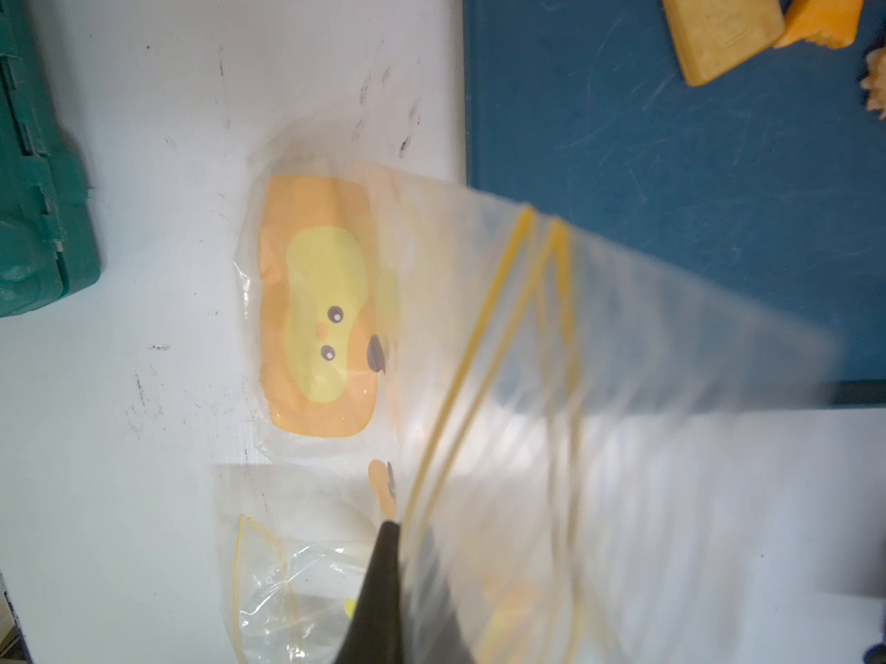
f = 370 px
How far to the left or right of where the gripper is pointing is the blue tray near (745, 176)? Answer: right by 0.157 metres
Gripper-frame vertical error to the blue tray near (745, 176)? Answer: up by 0.070 metres
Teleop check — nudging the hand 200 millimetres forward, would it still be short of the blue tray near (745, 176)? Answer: no
